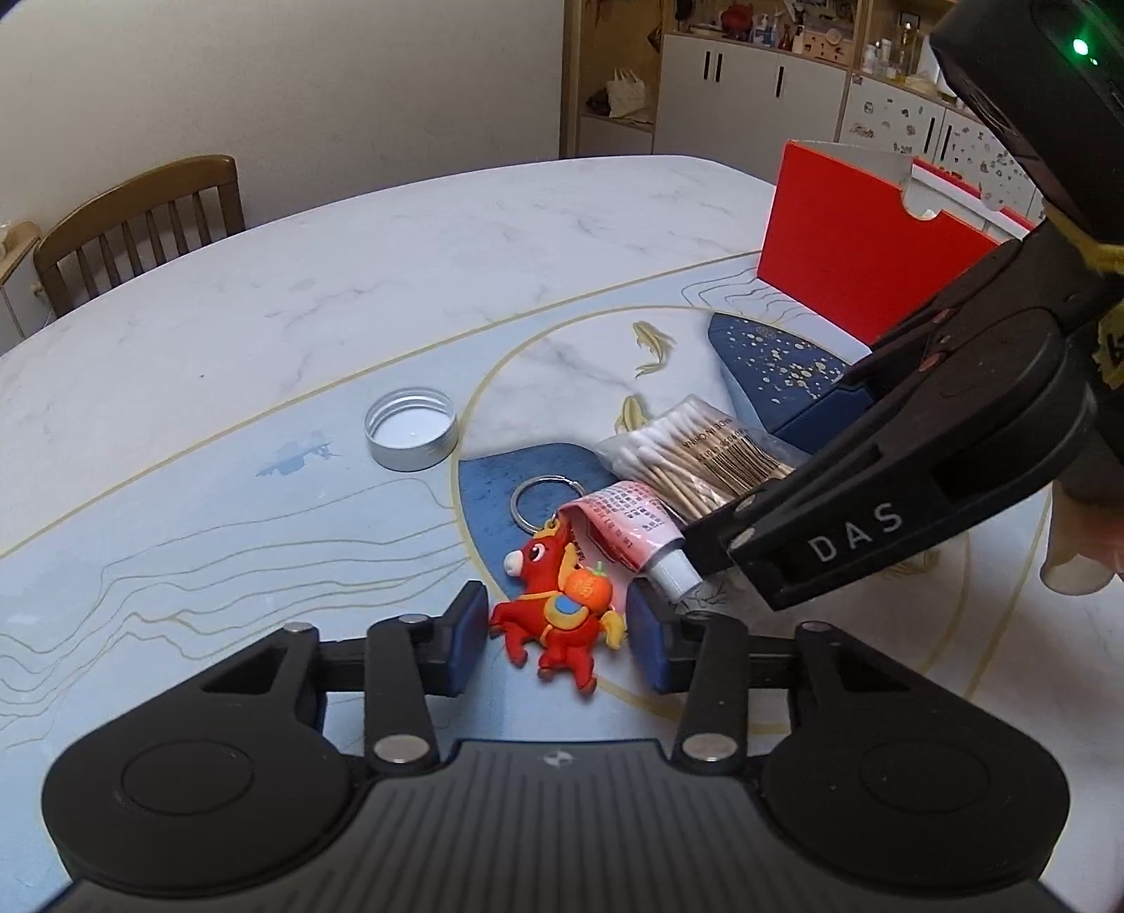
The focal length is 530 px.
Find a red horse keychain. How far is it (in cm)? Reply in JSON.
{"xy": [563, 609], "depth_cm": 15.4}
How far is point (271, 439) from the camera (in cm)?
22.3
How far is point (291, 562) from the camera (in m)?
0.180
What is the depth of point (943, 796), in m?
0.040
